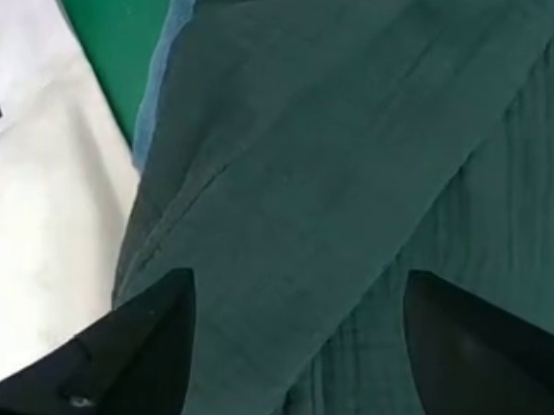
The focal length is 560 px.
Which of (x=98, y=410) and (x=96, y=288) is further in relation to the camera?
(x=96, y=288)

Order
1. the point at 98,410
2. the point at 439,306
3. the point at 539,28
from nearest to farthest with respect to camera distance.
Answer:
the point at 98,410
the point at 439,306
the point at 539,28

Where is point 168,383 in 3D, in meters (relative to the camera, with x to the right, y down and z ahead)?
(-0.017, 0.027, 0.085)

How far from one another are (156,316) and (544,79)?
19.6 centimetres

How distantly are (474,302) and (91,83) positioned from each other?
0.23 meters

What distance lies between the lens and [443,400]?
9.1 centimetres

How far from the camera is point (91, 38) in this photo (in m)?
0.28

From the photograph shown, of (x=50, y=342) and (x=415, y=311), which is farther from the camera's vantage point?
(x=50, y=342)

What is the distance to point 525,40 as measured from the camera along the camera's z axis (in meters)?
0.22

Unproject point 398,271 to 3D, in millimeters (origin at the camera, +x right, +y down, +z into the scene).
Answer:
(46, 25, 218)

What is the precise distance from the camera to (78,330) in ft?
0.84

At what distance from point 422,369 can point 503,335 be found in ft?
0.07

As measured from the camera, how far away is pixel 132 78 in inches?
10.75

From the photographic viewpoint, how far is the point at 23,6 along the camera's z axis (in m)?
0.28

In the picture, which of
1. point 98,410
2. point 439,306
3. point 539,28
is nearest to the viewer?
point 98,410

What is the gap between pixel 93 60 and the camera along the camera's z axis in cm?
27.5

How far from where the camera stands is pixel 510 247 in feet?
0.72

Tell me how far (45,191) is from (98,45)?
0.260 ft

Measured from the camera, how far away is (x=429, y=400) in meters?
0.09

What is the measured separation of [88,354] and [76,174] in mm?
213

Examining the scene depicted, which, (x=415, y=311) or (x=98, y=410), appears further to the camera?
(x=415, y=311)

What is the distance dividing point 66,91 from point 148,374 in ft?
0.75

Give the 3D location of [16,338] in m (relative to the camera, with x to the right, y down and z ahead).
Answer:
(-0.126, 0.063, 0.257)
